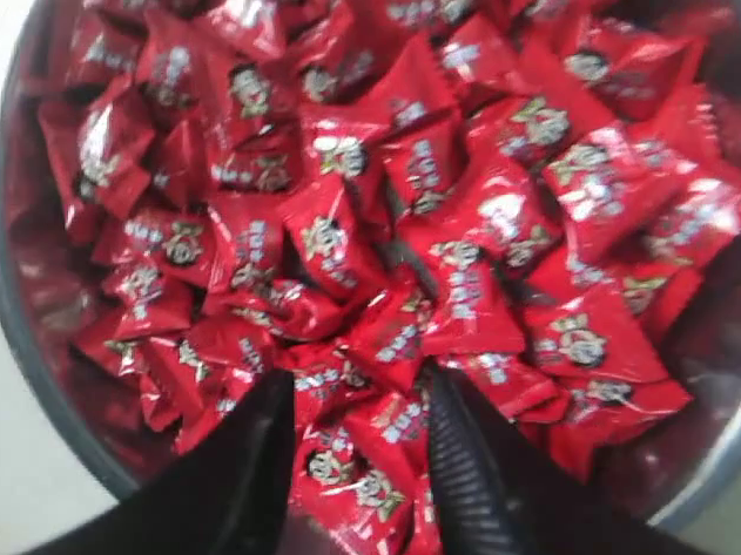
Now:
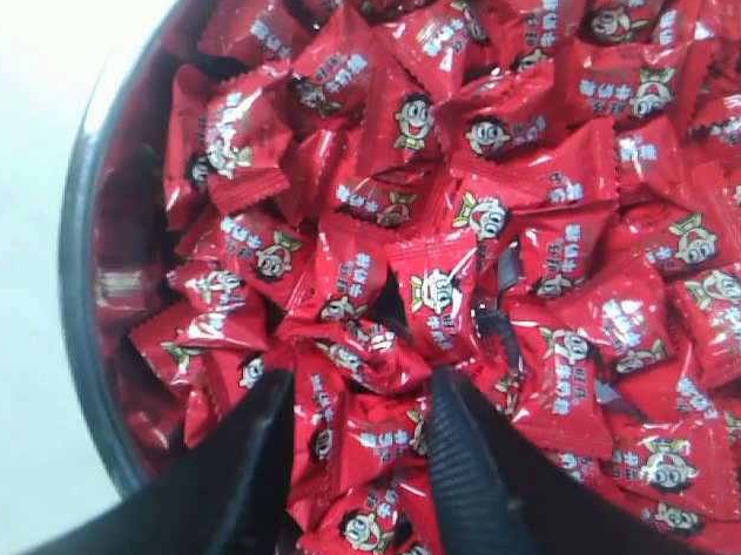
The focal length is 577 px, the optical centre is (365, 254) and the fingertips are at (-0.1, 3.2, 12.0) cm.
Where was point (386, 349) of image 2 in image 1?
[295, 300]
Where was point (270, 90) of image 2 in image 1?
[121, 102]
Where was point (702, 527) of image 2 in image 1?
[633, 394]
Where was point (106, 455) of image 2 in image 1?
[85, 453]
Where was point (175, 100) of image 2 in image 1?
[45, 134]
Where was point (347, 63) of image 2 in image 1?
[169, 59]
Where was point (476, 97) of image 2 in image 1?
[293, 52]
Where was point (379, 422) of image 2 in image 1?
[309, 367]
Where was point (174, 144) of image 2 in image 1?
[57, 171]
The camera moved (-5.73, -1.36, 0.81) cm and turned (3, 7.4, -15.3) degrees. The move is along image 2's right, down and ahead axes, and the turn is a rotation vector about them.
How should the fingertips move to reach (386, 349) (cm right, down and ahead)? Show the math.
In image 1: (295, 300)
Lens distortion: small
With the camera's turn undone = (295, 300) rotated by (-3, -7.4, 15.3) degrees = (204, 301)
Shift in x = 204 - 386 = -182 px
Pixels from centre = 204 - 365 = -161 px
Depth = (focal length * move right - pixels from centre * move ahead) / shift = (577 * (-5.73) - (-161) * 0.81) / (-182) = (-3306.21 - (-130.41)) / (-182) = -3175.8 / (-182) = 17.4 cm
Right of the camera = (x - centre x) * depth / focal length = (386 - 365) * 17.4 / 577 = 0.6 cm
Down from the camera = (y - centre y) * depth / focal length = (349 - 254) * 17.4 / 577 = 2.9 cm
Offset = (right, down, depth) - fingertips = (0.6, 2.9, 17.4) - (-0.1, 3.2, 12.0) = (0.7, -0.3, 5.4) cm
Would closing now pinch that exact spot? no
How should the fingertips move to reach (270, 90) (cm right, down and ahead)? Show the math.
In image 1: (121, 102)
Lens distortion: small
With the camera's turn undone = (121, 102) rotated by (-3, -7.4, 15.3) degrees = (82, 54)
Shift in x = 82 - 270 = -188 px
Pixels from centre = 82 - 365 = -283 px
Depth = (focal length * move right - pixels from centre * move ahead) / shift = (577 * (-5.73) - (-283) * 0.81) / (-188) = (-3306.21 - (-229.23)) / (-188) = -3076.98 / (-188) = 16.4 cm
Right of the camera = (x - centre x) * depth / focal length = (270 - 365) * 16.4 / 577 = -2.7 cm
Down from the camera = (y - centre y) * depth / focal length = (90 - 254) * 16.4 / 577 = -4.7 cm
Offset = (right, down, depth) - fingertips = (-2.7, -4.7, 16.4) - (-0.1, 3.2, 12.0) = (-2.6, -7.9, 4.4) cm
Would closing now pinch that exact spot? no
